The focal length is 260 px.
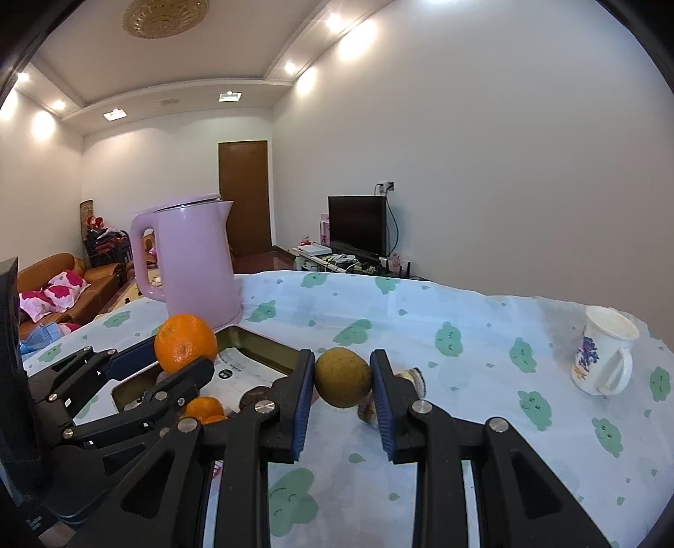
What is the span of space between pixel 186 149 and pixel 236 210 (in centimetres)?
143.4

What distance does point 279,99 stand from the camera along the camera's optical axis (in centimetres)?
331.0

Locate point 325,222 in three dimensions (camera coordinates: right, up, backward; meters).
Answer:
(-0.153, 0.687, -2.538)

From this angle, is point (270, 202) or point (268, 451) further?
point (270, 202)

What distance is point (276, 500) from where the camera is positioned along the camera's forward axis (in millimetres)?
148

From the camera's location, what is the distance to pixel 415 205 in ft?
5.335

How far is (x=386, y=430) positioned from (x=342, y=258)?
2.031 m

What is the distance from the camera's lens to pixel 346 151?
7.064 ft

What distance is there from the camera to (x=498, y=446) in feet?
0.178

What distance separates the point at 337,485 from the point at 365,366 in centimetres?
13.6

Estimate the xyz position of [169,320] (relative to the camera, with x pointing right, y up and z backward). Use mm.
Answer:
(-119, -20, -150)

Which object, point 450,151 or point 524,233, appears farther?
point 450,151

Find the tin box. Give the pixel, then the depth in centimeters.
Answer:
(249, 339), 32.4 centimeters

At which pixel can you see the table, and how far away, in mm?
(485, 337), 342 mm

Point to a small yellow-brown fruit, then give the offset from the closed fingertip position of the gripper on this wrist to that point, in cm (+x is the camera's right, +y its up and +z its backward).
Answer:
[342,376], offset (0.0, 0.1, 2.6)

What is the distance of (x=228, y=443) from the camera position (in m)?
0.058

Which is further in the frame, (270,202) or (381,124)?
(270,202)

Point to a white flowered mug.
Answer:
(603, 352)

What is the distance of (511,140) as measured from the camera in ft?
3.050

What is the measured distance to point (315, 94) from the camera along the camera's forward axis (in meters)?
2.395

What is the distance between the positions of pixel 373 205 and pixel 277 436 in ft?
6.148
